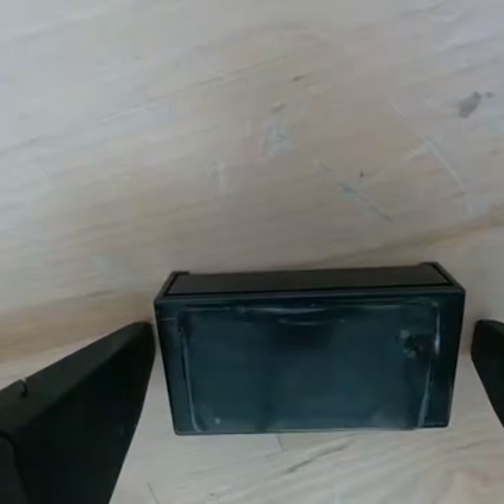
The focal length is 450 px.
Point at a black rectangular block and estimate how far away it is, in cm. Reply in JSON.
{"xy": [307, 350], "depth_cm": 9.4}
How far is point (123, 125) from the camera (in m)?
0.094
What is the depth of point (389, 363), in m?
0.094
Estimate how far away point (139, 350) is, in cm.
9.8
